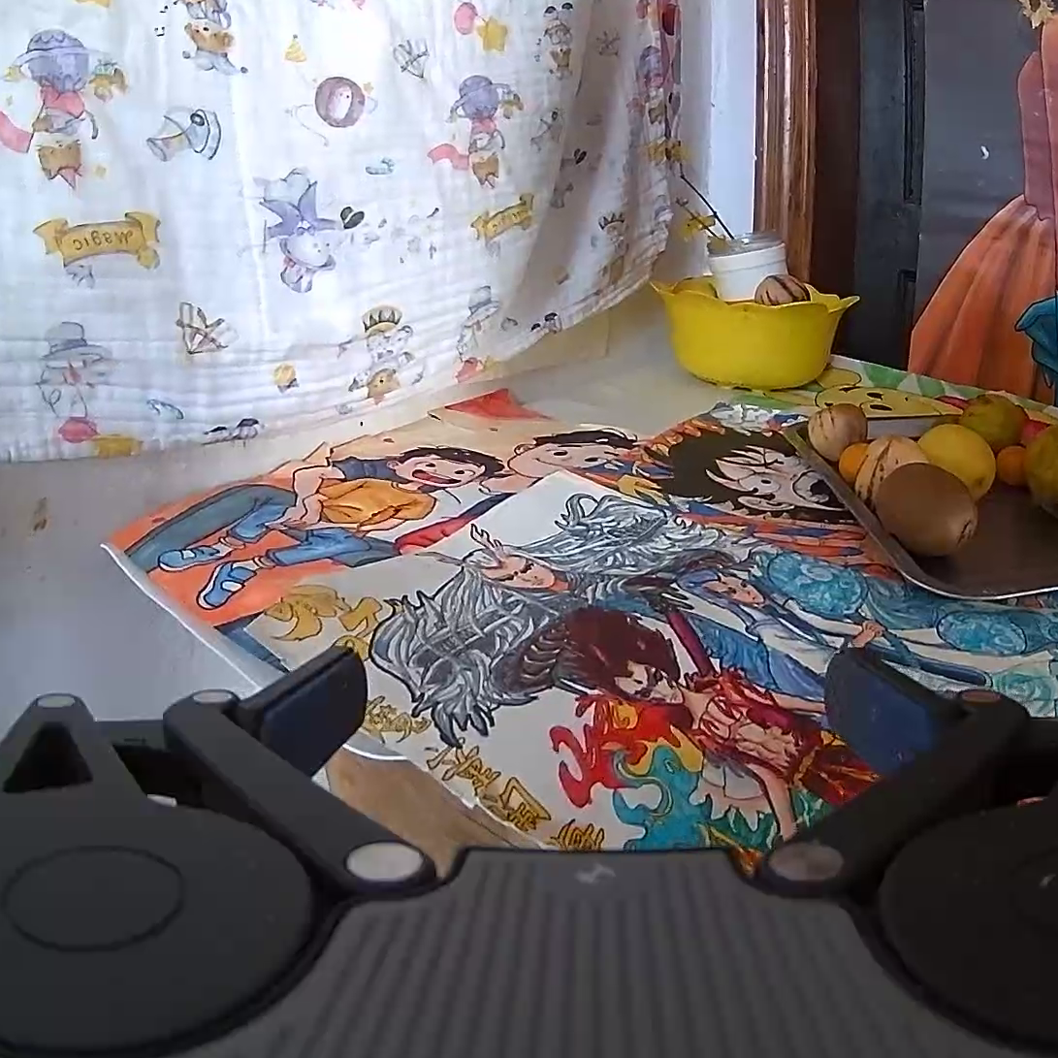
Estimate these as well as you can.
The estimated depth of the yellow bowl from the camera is 67.7 cm.
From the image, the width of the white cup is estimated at 7.5 cm.
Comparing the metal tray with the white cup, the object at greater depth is the white cup.
